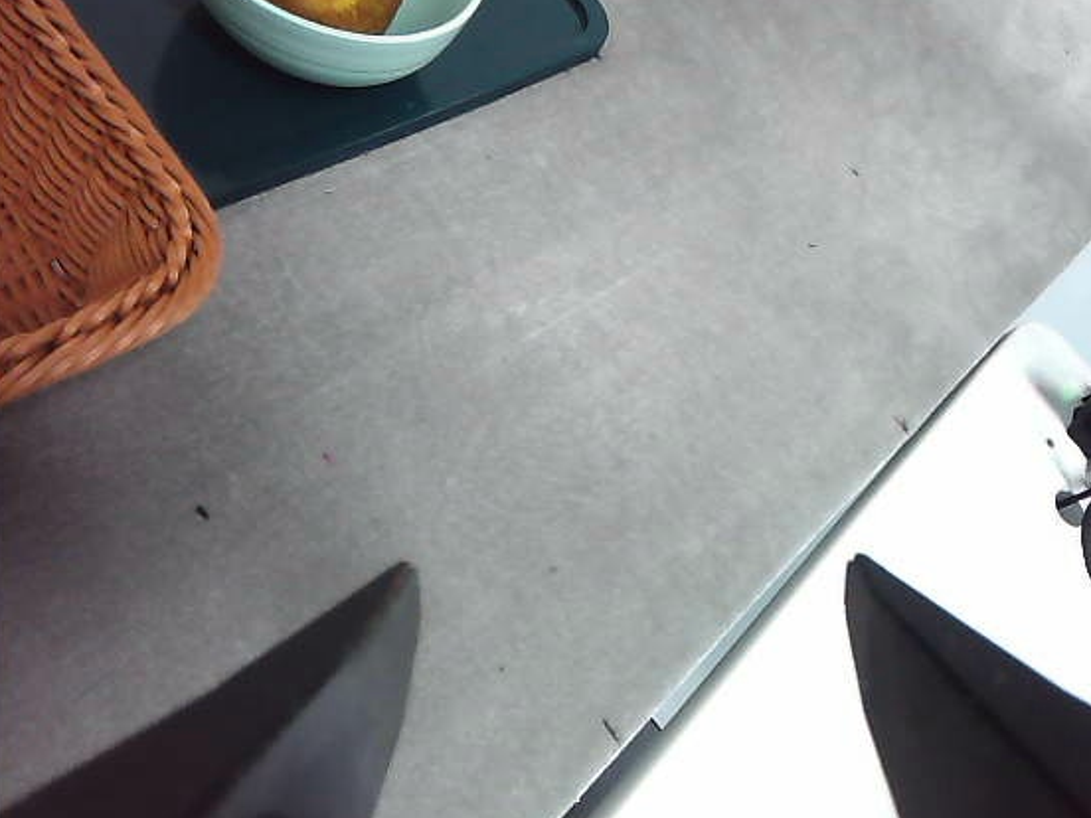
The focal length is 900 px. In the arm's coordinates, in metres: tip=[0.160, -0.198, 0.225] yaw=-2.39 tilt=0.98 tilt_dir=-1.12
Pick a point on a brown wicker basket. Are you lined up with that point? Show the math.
Brown wicker basket: at (103, 238)
Spot straight below the gripper: (380, 784)
Error right in the picture: about -0.115 m
Error up in the picture: about 0.146 m
Picture right, in the arm's axes = (cos(yaw), sin(yaw)) = (cos(-2.39), sin(-2.39)) = (-0.731, -0.683)
Picture up, in the arm's axes = (-sin(yaw), cos(yaw)) = (0.683, -0.731)
Move = error right * picture right + error up * picture up = -0.115 * (-0.731, -0.683) + 0.146 * (0.683, -0.731) = (0.184, -0.028) m
New position = tip + move = (0.160, -0.198) + (0.184, -0.028) = (0.344, -0.226) m
Distance to move = sqrt(0.184^2 + (-0.028)^2) = 0.186 m
Lined up (within 0.02 m)? 0.186 >= 0.02, so no
